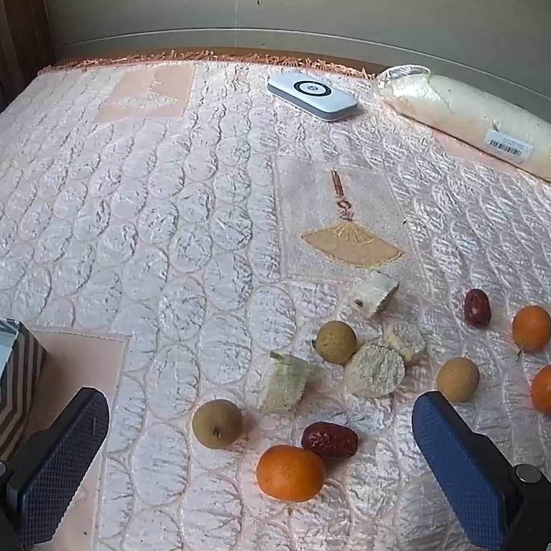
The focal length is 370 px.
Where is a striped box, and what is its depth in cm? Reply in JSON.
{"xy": [19, 383], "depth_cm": 16.6}
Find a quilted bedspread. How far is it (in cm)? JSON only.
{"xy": [157, 215], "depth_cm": 26.5}
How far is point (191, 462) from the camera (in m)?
0.175
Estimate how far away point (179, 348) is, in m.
0.210
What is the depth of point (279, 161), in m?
0.313
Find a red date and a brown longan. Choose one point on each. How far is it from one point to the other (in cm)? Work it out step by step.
Red date: pixel (329, 440), depth ≈ 17.1 cm
Brown longan: pixel (217, 424), depth ≈ 16.7 cm
Difference in the image plane ≈ 5.6 cm
Depth difference = 17.1 − 16.7 = 0.4 cm
Distance = √(difference in the image plane² + depth difference²) = √(5.6² + 0.4²) = 5.6 cm
